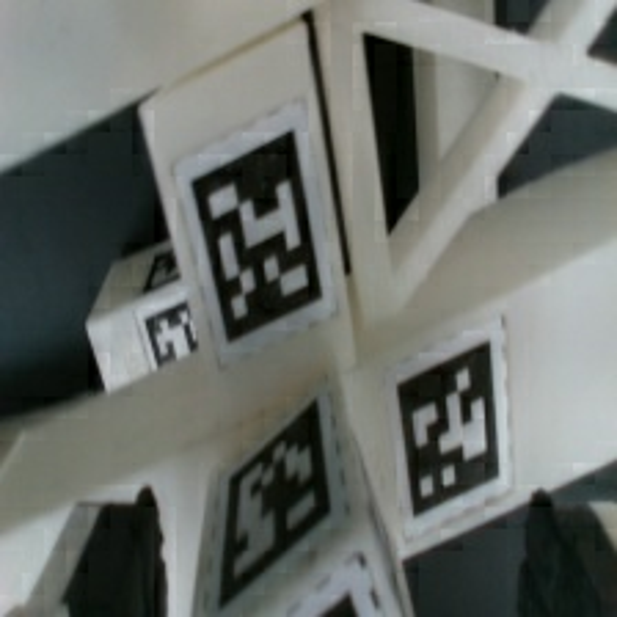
### Let me know the depth of point column 243, row 287. Answer in a sentence.
The camera is 86 mm from point column 243, row 287.

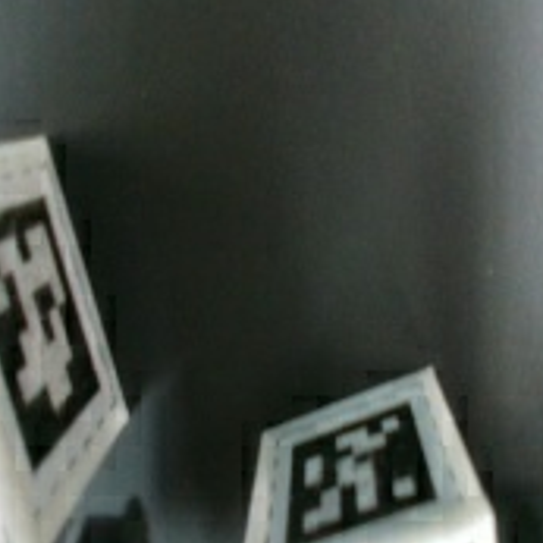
### Let me know the depth of point column 51, row 161. Answer in a sentence.
The camera is 84 mm from point column 51, row 161.

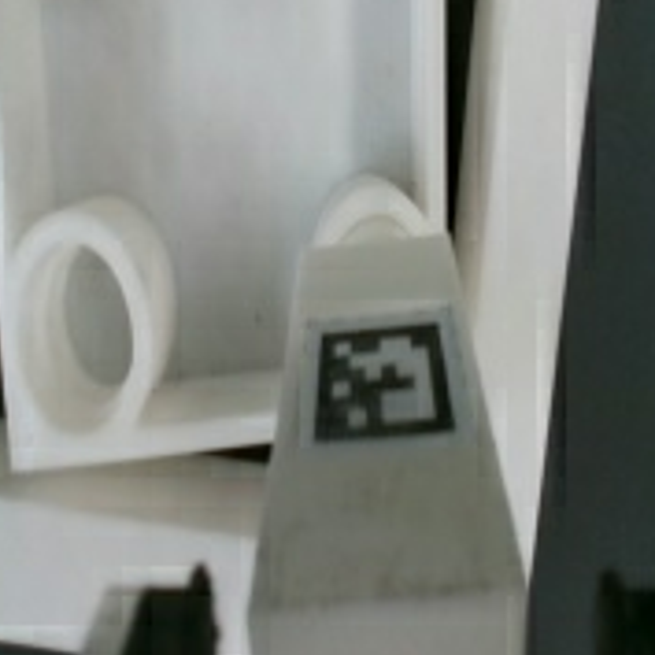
### Let me know the depth of point column 605, row 434. Answer in a sentence.
The camera is 173 mm from point column 605, row 434.

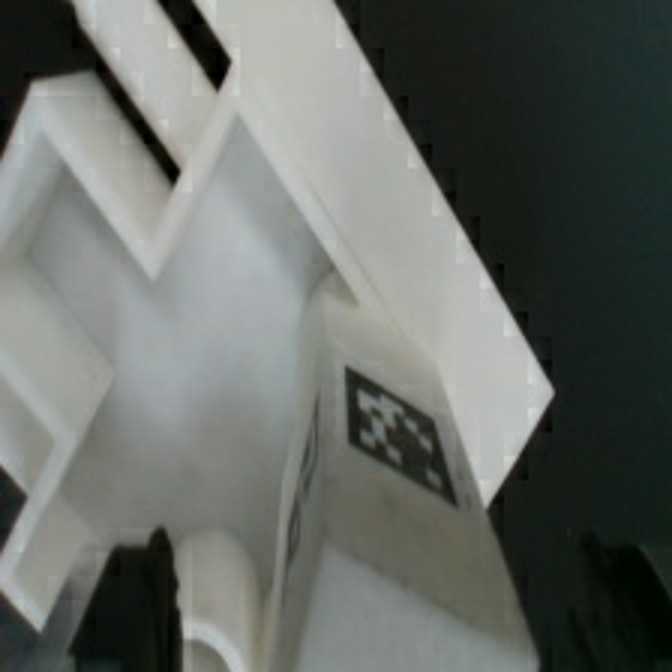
### Let me know the depth of point column 49, row 124. Answer in a sentence.
The camera is 109 mm from point column 49, row 124.

